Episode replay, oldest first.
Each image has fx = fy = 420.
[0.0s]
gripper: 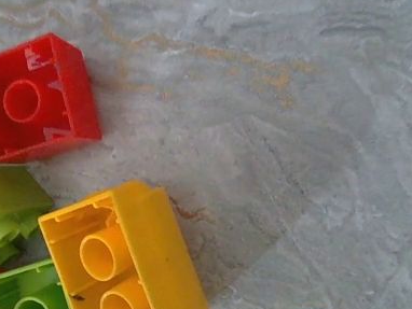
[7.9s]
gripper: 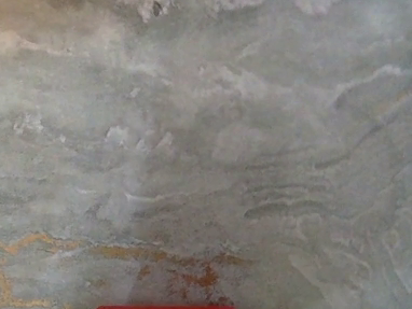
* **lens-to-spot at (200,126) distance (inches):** 3.9
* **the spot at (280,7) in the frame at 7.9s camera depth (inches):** 3.9
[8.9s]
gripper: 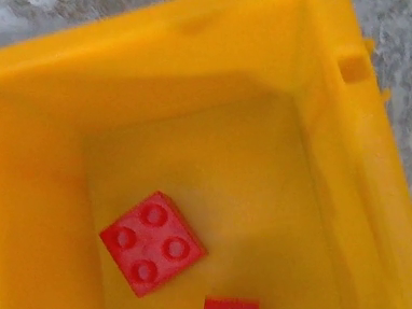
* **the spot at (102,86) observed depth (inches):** 5.8
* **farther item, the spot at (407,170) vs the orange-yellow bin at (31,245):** spot at (407,170)
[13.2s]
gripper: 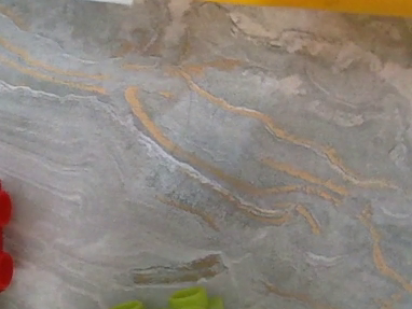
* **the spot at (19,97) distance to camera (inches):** 4.4
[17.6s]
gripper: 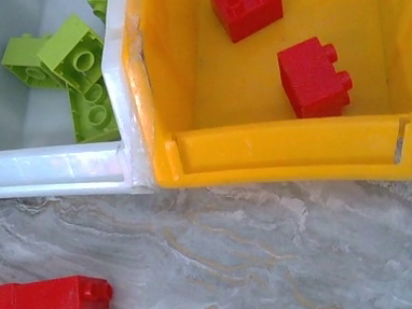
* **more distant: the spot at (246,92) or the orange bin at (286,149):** spot at (246,92)
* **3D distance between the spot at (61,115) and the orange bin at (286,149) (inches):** 6.1
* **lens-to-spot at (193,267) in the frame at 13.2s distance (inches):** 4.3
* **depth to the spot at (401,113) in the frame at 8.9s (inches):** 7.3
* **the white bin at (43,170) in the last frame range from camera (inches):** 8.5
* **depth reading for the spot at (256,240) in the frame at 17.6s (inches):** 8.5
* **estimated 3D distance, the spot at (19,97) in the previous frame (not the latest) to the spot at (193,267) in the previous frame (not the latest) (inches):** 2.6
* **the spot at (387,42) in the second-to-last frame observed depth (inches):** 4.4
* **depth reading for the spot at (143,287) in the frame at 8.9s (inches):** 6.4
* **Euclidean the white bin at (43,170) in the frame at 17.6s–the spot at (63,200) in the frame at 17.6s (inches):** 1.6
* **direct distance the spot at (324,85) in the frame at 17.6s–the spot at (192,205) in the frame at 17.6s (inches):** 3.5
